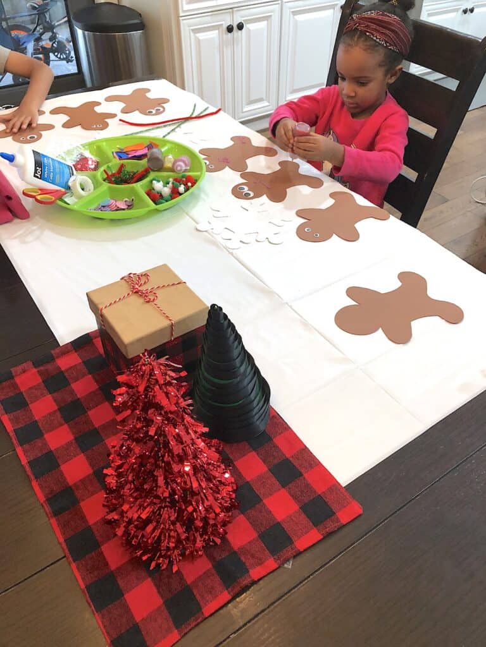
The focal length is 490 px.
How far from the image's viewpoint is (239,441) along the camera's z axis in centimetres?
62

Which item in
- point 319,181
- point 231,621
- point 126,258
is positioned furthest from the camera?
point 319,181

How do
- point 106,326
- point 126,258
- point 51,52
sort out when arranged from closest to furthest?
point 106,326
point 126,258
point 51,52

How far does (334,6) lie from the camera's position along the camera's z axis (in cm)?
276

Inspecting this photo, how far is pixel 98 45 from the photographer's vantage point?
243cm

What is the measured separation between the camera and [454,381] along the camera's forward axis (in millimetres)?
682

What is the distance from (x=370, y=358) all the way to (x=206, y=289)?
0.30 meters

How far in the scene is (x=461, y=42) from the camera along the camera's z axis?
3.43ft

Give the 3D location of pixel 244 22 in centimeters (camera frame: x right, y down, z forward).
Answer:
(1, -155, 252)

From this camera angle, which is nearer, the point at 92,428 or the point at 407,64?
the point at 92,428

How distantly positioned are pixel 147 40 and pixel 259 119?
77 cm

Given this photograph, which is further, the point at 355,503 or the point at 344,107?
the point at 344,107

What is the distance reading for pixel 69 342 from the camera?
733 millimetres

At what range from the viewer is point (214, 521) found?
513 mm

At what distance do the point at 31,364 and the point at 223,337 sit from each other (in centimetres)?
32

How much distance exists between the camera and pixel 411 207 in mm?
1271

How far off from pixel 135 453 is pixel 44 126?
1.12m

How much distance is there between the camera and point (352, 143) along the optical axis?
1282 mm

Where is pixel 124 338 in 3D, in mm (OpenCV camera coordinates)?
(-141, 18, 583)

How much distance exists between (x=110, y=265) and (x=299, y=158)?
568 mm

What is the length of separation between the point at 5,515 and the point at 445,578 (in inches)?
18.9

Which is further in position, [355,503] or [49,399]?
[49,399]

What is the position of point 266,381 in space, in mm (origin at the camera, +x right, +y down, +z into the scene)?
(32, 79, 663)
